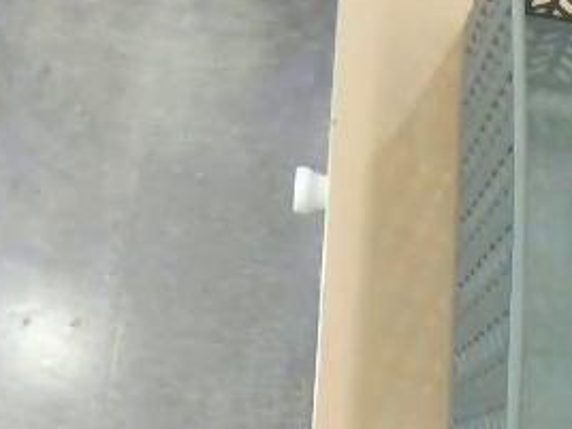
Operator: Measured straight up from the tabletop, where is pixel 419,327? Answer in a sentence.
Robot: Its height is 0 in.
